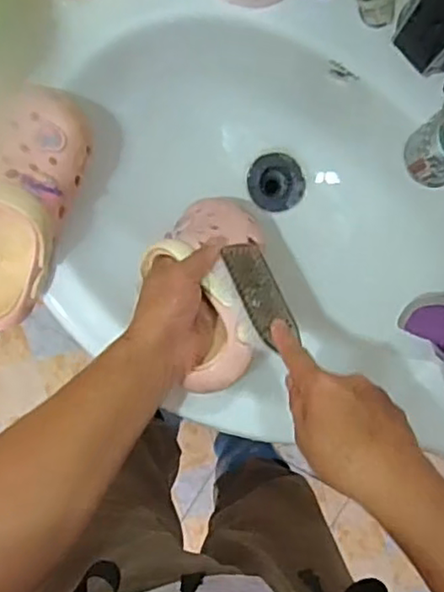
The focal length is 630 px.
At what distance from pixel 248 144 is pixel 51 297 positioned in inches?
10.13

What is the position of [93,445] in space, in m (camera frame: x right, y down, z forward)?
(-0.085, 0.100, 0.414)

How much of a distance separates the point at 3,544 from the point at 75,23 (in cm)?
40.3

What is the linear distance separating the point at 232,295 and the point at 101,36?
9.50 inches

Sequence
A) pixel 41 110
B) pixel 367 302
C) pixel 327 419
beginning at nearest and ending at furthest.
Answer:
pixel 327 419 < pixel 41 110 < pixel 367 302

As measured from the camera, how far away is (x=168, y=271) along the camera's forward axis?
0.502 metres

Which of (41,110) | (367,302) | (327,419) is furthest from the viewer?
(367,302)

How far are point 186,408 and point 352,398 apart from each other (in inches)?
7.62

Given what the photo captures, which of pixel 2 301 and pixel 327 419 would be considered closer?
pixel 327 419

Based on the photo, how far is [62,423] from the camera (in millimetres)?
412

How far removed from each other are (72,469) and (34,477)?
24mm

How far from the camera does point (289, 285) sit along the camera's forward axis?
0.657 metres

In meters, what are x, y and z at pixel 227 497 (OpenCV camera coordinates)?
(0.009, 0.316, 0.958)

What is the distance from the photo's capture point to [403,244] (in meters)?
0.626

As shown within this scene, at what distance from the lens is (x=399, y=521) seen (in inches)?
14.26

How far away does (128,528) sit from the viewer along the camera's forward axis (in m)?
0.603

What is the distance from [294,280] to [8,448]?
357 mm

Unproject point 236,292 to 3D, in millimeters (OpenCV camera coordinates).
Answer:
(13, -1, 532)

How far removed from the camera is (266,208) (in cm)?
67.4

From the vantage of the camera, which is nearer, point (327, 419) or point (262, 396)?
point (327, 419)

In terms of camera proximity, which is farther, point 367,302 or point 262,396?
point 367,302

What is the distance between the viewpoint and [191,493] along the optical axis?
52.65 inches

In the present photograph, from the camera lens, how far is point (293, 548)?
2.248 ft
